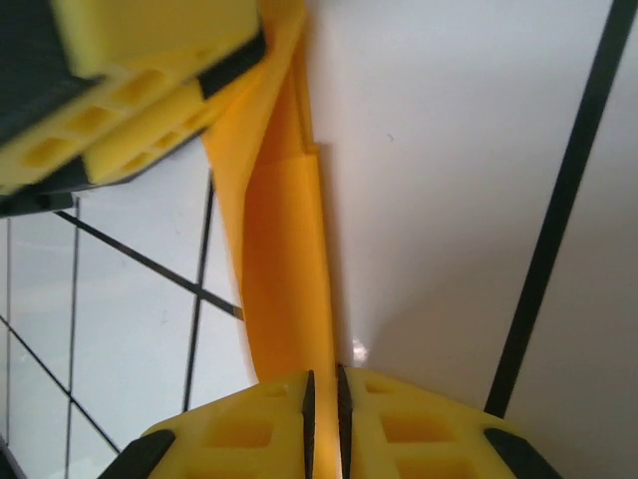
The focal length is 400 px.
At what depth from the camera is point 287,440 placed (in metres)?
0.062

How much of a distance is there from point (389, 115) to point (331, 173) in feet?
0.068

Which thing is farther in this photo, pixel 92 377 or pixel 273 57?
pixel 92 377

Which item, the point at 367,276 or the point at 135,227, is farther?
the point at 135,227

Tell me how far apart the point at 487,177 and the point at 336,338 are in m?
0.056

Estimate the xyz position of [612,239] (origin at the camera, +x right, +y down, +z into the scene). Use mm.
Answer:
(52, -1, 69)

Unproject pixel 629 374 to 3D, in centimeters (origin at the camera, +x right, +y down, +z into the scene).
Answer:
(5.5, 2.3, 6.9)

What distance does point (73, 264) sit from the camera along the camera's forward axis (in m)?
0.203

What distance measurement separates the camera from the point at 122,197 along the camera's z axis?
168 millimetres

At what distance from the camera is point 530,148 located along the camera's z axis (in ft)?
0.247

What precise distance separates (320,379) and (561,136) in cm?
8.0

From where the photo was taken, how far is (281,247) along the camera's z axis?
0.366ft

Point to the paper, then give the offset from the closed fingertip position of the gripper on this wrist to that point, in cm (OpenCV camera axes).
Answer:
[284,260], offset (-1.2, -3.0, 1.8)

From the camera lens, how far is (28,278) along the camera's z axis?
244mm

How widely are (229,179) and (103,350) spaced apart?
0.420 ft

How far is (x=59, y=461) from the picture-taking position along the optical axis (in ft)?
0.779

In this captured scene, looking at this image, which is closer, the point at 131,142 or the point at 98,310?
the point at 131,142

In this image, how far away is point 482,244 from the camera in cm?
8.2
